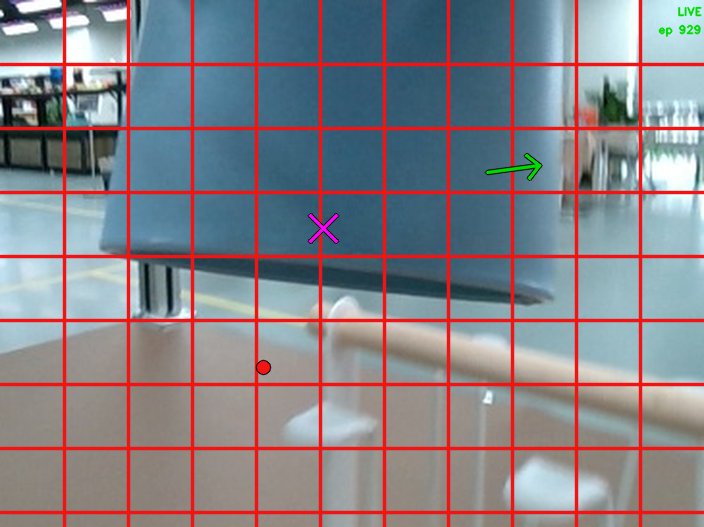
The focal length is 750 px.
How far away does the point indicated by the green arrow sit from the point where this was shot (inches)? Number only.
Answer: 4.1
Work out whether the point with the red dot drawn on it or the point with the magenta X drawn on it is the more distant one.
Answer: point with the red dot drawn on it
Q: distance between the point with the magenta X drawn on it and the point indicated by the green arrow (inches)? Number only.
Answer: 1.4
